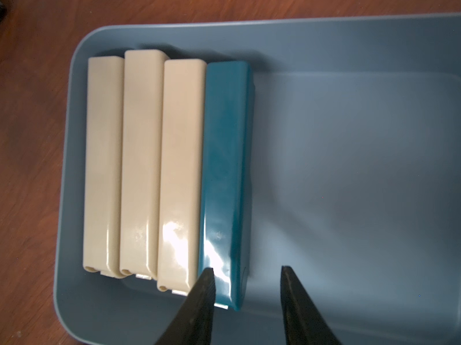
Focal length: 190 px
What translation, sideways and vertical only, points the jaws at the teal bar near (225, 166), in cm?
=> left 1.6 centimetres / up 3.9 centimetres
I need the approach-axis distance from the fingertips to the teal bar near (225, 166). (in cm)
=> approximately 4.0 centimetres
